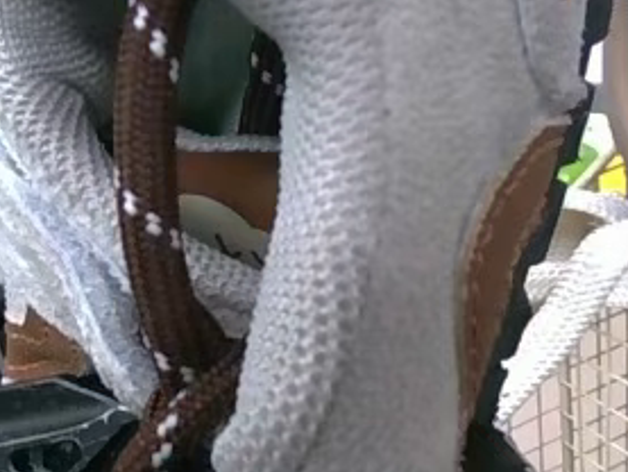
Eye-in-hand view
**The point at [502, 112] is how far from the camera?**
Looks like 6.7 cm.

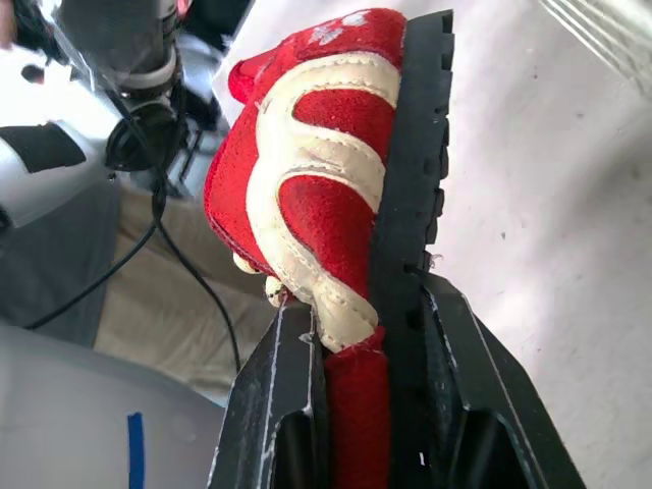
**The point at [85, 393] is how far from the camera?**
Looks like 23.2 cm.

